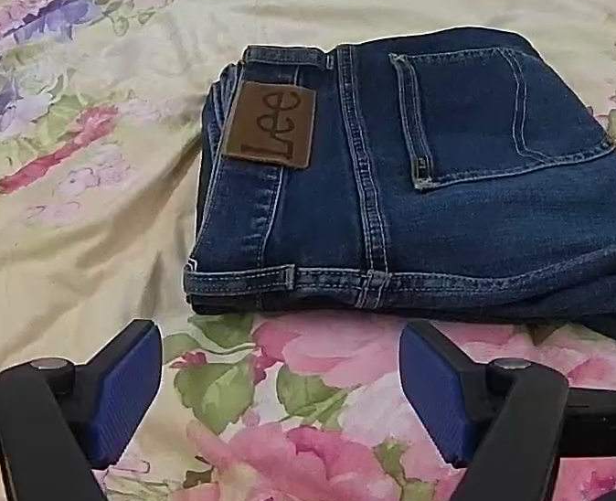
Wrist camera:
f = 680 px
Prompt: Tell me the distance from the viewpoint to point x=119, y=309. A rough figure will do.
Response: 36 cm.

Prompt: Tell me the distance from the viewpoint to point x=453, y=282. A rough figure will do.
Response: 33 cm.

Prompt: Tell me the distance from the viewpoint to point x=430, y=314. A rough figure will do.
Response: 34 cm.

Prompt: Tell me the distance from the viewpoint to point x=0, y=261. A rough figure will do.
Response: 39 cm.

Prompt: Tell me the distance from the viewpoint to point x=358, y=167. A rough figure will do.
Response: 39 cm.

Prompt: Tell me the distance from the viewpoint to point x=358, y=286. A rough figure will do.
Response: 33 cm.

